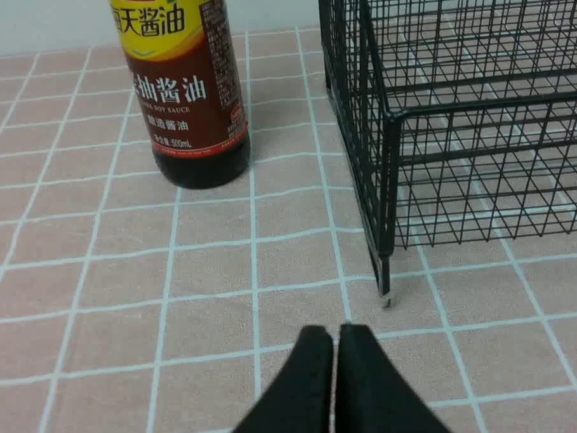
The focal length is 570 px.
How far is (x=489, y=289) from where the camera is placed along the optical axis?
0.301m

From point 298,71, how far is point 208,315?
0.269m

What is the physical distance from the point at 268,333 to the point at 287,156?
0.503 ft

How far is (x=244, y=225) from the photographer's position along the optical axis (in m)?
0.355

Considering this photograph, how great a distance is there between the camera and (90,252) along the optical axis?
348 mm

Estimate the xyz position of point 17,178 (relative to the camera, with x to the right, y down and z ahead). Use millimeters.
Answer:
(-187, -26, 411)

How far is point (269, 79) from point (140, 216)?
18.6 cm

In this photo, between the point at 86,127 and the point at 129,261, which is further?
the point at 86,127

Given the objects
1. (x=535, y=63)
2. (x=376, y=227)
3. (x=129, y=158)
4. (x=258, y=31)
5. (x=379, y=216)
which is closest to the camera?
(x=379, y=216)

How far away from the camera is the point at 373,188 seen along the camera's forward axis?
11.49 inches

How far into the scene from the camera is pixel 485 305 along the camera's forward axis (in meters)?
0.293

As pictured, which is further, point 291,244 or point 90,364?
point 291,244

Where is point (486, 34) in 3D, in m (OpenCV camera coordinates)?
(0.182, -0.167, 0.520)

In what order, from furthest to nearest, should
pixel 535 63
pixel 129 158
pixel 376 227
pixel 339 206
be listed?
1. pixel 535 63
2. pixel 129 158
3. pixel 339 206
4. pixel 376 227

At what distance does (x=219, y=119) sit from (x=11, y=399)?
7.41 inches

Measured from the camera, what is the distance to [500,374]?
263 millimetres

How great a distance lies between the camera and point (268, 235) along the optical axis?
13.65 inches

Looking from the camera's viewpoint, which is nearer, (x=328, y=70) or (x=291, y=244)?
(x=291, y=244)

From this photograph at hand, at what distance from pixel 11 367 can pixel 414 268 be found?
212 mm

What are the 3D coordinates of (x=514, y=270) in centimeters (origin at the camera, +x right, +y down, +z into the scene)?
(12.5, 3.0, 31.0)

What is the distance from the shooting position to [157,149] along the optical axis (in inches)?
14.72

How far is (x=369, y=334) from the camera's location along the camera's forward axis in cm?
10.8

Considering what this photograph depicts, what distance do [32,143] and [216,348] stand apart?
0.819 ft
